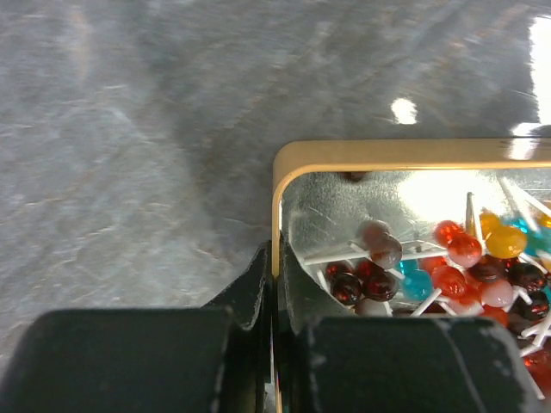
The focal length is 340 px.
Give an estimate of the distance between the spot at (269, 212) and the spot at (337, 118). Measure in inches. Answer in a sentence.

The spot at (269, 212) and the spot at (337, 118) are 2.0 in apart.

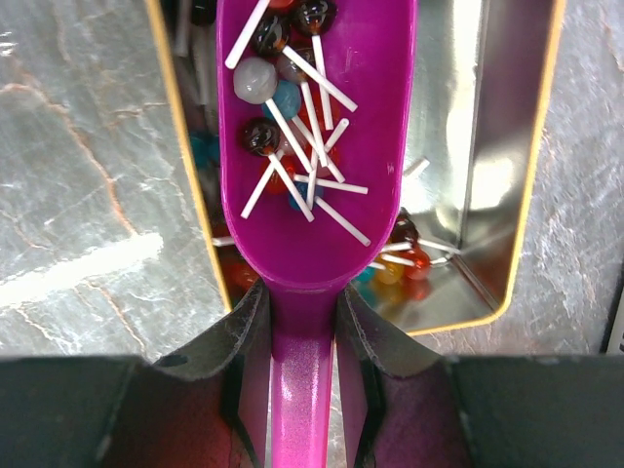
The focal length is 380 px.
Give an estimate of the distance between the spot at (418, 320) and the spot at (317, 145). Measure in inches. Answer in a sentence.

The spot at (418, 320) and the spot at (317, 145) are 4.3 in apart.

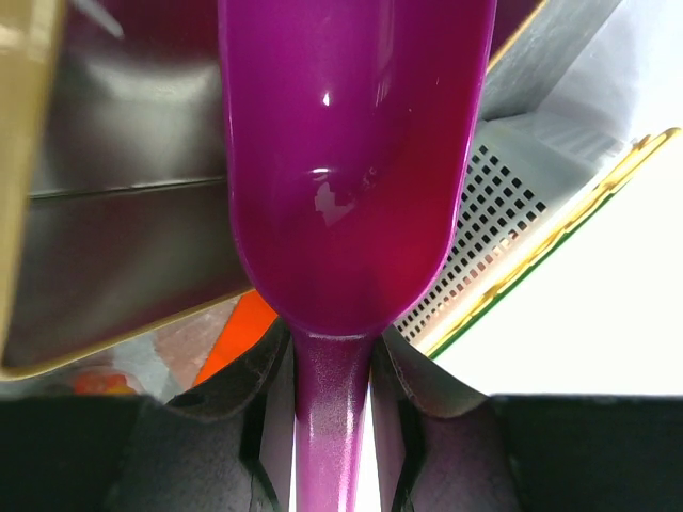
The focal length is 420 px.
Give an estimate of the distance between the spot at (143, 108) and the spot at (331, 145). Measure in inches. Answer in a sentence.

The spot at (143, 108) and the spot at (331, 145) are 2.2 in apart.

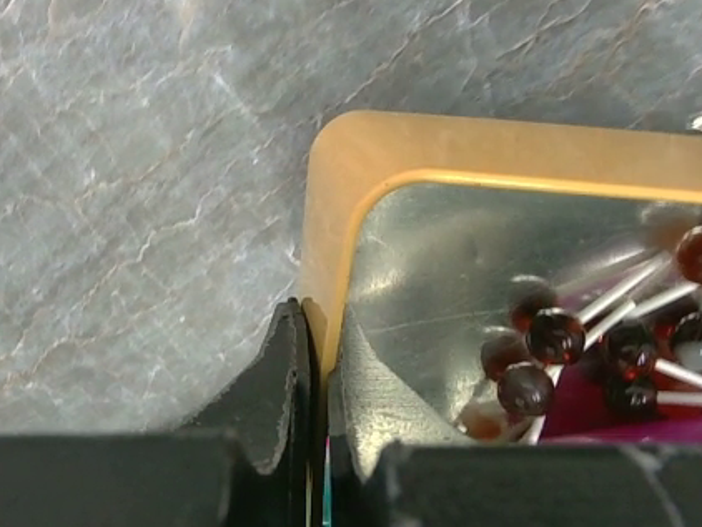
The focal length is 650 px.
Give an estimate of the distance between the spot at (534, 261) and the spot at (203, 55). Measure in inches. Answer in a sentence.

The spot at (534, 261) and the spot at (203, 55) are 5.0 in apart.

